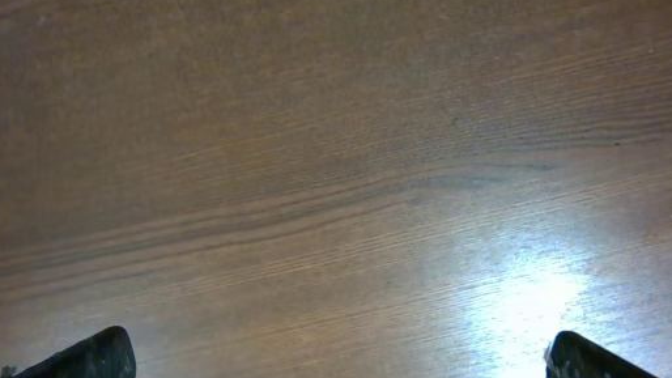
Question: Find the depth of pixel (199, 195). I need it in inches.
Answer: 11 inches

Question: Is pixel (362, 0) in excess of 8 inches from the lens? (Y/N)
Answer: Y

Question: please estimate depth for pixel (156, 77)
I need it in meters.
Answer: 0.27 meters

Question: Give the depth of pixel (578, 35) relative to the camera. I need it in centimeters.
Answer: 27 centimeters

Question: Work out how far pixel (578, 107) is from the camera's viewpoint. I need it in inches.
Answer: 11 inches

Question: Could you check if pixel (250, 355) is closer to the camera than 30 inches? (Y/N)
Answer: Y

